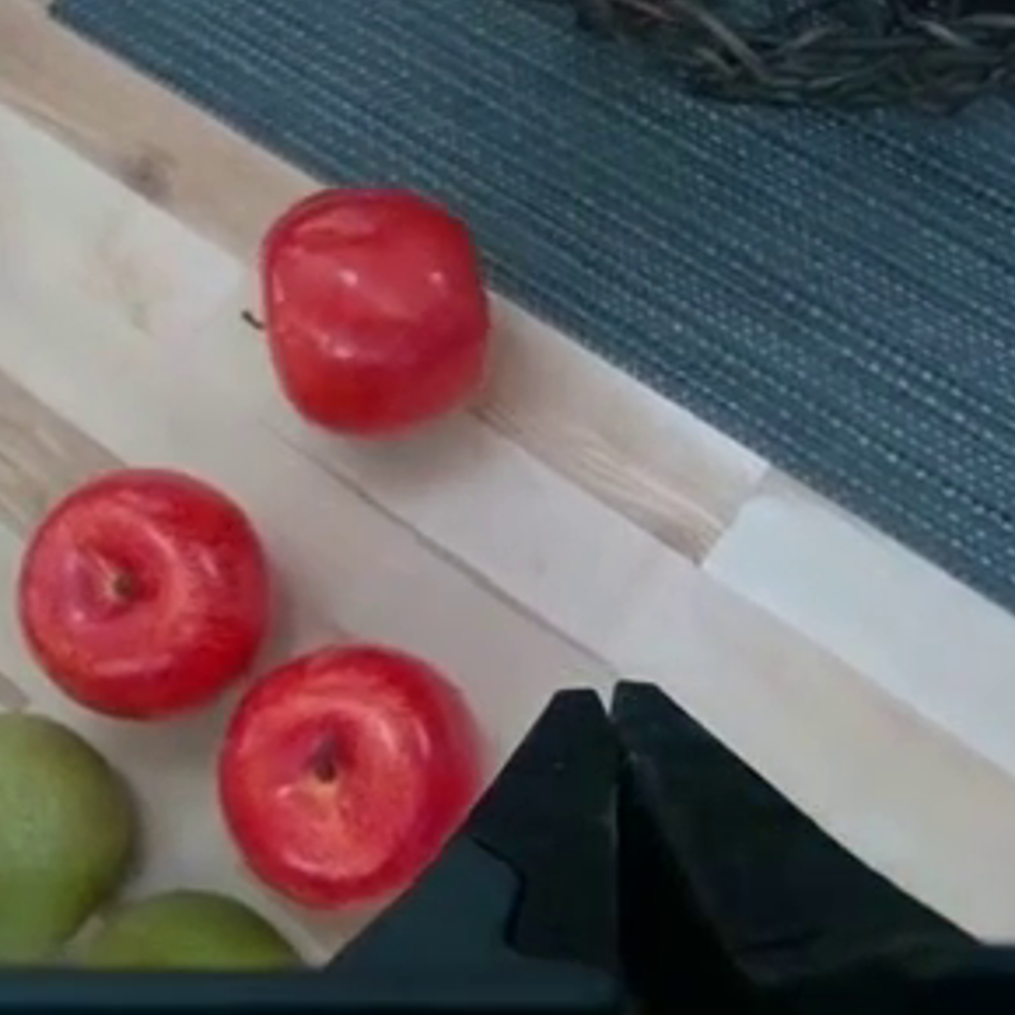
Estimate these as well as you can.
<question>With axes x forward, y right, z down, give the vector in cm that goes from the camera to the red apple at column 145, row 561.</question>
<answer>[35.0, -10.4, 0.5]</answer>
